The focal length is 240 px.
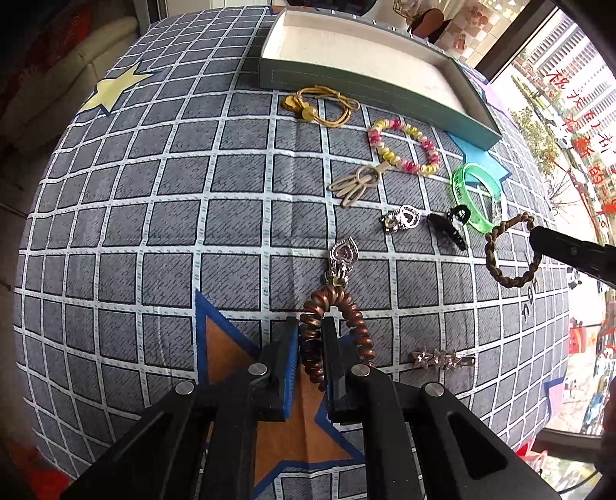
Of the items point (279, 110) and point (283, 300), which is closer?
point (283, 300)

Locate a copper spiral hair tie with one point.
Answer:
[334, 300]

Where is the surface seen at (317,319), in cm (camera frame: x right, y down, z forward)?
(0.4, 2.9, 12.0)

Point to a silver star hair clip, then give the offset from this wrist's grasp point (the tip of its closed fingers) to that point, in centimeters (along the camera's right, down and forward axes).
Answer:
[443,360], offset (9.7, 3.7, 1.4)

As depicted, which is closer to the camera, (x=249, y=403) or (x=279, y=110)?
(x=249, y=403)

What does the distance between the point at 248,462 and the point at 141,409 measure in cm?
12.9

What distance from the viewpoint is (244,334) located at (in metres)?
0.13

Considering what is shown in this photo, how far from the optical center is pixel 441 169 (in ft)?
0.63

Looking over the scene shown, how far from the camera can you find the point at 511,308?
176 millimetres

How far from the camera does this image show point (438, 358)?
0.14 m

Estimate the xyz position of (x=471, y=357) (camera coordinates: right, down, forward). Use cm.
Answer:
(12.8, 7.5, 14.7)

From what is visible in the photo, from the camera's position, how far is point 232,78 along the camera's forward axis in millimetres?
177

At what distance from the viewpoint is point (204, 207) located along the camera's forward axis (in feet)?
0.47

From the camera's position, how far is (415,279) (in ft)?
0.53

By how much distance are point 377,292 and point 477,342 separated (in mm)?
111

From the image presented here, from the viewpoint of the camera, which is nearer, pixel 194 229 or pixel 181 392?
pixel 181 392

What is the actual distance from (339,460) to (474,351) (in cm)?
14.0

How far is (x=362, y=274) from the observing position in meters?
0.15
